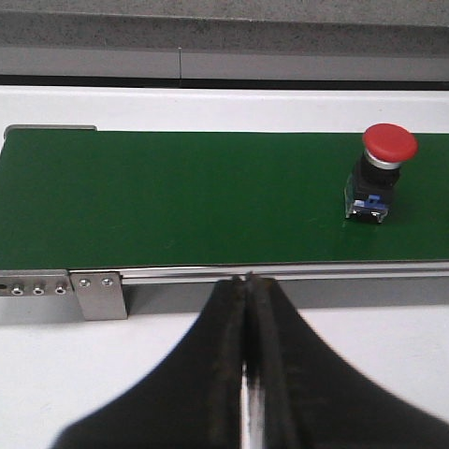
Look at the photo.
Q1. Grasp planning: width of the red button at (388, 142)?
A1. Around 3.7 cm.

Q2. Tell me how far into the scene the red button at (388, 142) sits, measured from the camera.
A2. Around 33.5 cm.

